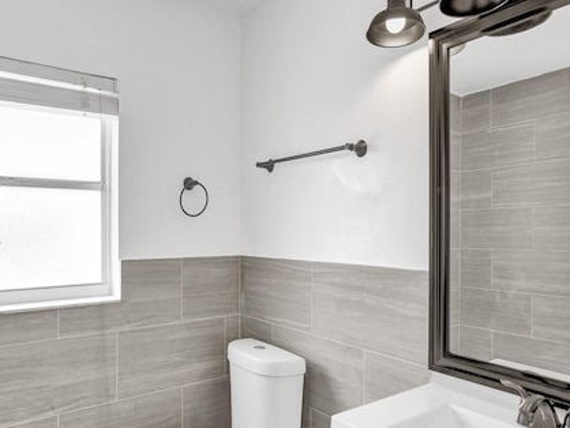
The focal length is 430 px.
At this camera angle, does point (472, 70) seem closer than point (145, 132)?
Yes

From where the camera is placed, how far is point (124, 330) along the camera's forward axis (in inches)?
73.3

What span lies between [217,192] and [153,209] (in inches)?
14.3

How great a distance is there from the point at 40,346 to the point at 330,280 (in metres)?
1.21

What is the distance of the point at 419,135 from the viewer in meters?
1.49

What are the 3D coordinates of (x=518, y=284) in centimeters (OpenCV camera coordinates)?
(65, 20, 122)

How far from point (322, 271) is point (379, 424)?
78 cm

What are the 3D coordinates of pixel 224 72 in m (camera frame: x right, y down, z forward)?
(-0.33, -0.74, 2.29)

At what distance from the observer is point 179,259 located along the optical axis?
80.8 inches

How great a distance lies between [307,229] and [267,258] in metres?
0.31

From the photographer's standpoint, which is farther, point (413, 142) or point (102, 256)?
point (102, 256)

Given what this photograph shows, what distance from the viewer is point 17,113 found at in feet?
5.75

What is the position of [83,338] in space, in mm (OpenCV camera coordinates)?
(-864, 537, 1757)

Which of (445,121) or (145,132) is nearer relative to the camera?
(445,121)

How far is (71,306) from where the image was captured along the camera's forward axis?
172 cm

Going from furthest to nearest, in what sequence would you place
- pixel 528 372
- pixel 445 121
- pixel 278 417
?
pixel 278 417 > pixel 445 121 > pixel 528 372

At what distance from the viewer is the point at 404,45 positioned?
4.88 ft

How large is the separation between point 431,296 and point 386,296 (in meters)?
0.19

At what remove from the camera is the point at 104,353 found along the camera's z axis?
71.0 inches

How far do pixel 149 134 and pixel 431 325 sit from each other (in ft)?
4.82

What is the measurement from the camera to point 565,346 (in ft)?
3.67

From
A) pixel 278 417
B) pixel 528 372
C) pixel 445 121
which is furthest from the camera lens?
pixel 278 417

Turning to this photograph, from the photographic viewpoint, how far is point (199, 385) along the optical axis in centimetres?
206
